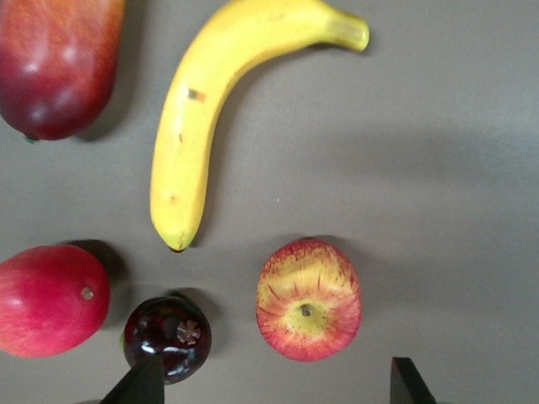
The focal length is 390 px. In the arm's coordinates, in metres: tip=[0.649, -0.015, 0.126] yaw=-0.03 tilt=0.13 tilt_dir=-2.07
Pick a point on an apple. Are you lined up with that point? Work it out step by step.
Apple: pixel (310, 300)
Going straight down, the gripper lands at: (290, 313)
Error right in the picture ≈ 0.013 m
Error up in the picture ≈ 0.009 m
Picture right, in the arm's axes = (cos(yaw), sin(yaw)) = (cos(-0.03), sin(-0.03)) = (1.000, -0.030)
Picture up, in the arm's axes = (-sin(yaw), cos(yaw)) = (0.030, 1.000)
Move = error right · picture right + error up · picture up = 0.013 · (1.000, -0.030) + 0.009 · (0.030, 1.000) = (0.013, 0.009) m
Goal = tip + move = (0.649, -0.015) + (0.013, 0.009) = (0.662, -0.006) m
Length of the move = √(0.013² + 0.009²) = 0.016 m
Lined up (within 0.02 m)? 0.016 < 0.02, so yes
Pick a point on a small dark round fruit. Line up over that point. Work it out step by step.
Small dark round fruit: pixel (167, 335)
Going straight down, the gripper lands at: (290, 313)
Error right in the picture ≈ -0.081 m
Error up in the picture ≈ -0.021 m
Picture right, in the arm's axes = (cos(yaw), sin(yaw)) = (cos(-0.03), sin(-0.03)) = (1.000, -0.030)
Picture up, in the arm's axes = (-sin(yaw), cos(yaw)) = (0.030, 1.000)
Move = error right · picture right + error up · picture up = -0.081 · (1.000, -0.030) + (-0.021) · (0.030, 1.000) = (-0.082, -0.019) m
Goal = tip + move = (0.649, -0.015) + (-0.082, -0.019) = (0.567, -0.034) m
Length of the move = √((-0.082)² + (-0.019)²) = 0.084 m
Lined up before moving (within 0.02 m)? 0.084 ≥ 0.02, so no
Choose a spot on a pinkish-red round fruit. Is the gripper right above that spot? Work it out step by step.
Pinkish-red round fruit: pixel (42, 300)
Going straight down, the gripper lands at: (290, 313)
Error right in the picture ≈ -0.152 m
Error up in the picture ≈ 0.008 m
Picture right, in the arm's axes = (cos(yaw), sin(yaw)) = (cos(-0.03), sin(-0.03)) = (1.000, -0.030)
Picture up, in the arm's axes = (-sin(yaw), cos(yaw)) = (0.030, 1.000)
Move = error right · picture right + error up · picture up = -0.152 · (1.000, -0.030) + 0.008 · (0.030, 1.000) = (-0.152, 0.013) m
Goal = tip + move = (0.649, -0.015) + (-0.152, 0.013) = (0.497, -0.002) m
Length of the move = √((-0.152)² + 0.013²) = 0.153 m
Lined up (within 0.02 m)? 0.153 ≥ 0.02, so no
